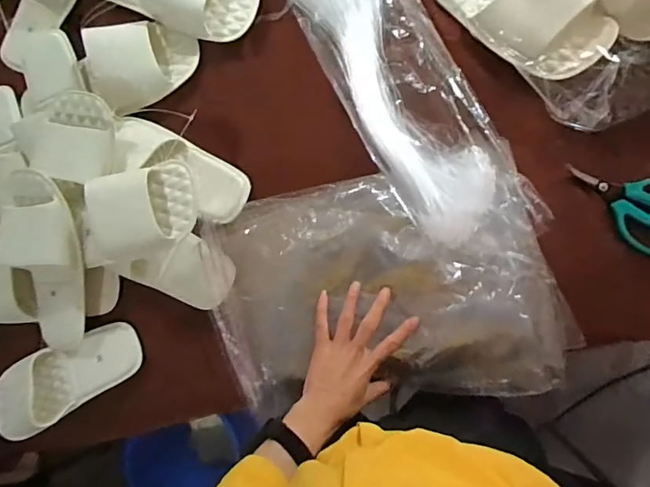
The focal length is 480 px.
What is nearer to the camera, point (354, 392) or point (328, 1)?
point (354, 392)

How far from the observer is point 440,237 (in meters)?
0.545

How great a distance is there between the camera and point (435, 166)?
1.862ft

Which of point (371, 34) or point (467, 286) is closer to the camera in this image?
point (467, 286)

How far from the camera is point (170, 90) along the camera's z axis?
0.642m

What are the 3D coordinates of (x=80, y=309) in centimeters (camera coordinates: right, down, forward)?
(-31.3, 8.4, 59.5)

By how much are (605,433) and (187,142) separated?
1.349 meters

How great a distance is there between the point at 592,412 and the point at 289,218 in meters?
1.211

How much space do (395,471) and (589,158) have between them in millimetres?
417

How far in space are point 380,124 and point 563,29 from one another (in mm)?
242

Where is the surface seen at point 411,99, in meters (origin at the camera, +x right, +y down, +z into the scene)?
(0.107, -0.180, 0.602)

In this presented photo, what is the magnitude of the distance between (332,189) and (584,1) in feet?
1.154

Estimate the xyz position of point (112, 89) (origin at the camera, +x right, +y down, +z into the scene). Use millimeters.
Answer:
(-281, -204, 616)

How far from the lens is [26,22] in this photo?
0.680m

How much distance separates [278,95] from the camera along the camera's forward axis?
2.147 feet

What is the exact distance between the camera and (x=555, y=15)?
0.568m

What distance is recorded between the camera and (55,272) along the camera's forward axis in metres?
0.586

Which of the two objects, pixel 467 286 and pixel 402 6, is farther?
pixel 402 6

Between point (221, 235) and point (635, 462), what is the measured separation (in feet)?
4.287

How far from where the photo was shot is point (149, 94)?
2.067ft

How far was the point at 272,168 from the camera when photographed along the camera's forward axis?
65.8cm
